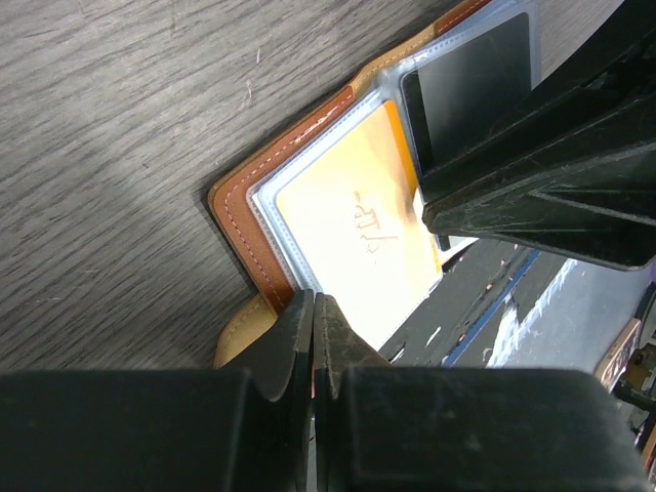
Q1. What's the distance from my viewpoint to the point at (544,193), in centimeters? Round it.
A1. The picture puts the point at (544,193) at a depth of 15 centimeters.

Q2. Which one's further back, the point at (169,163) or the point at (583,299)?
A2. Comparing the point at (583,299) and the point at (169,163), the more distant object is the point at (583,299).

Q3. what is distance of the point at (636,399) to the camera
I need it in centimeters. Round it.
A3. The distance from the camera to the point at (636,399) is 283 centimeters.

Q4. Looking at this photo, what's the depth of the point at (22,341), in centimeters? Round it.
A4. The camera sees the point at (22,341) at a depth of 10 centimeters.

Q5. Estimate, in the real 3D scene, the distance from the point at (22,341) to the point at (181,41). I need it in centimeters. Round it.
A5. Taking depth into account, the point at (22,341) and the point at (181,41) are 8 centimeters apart.

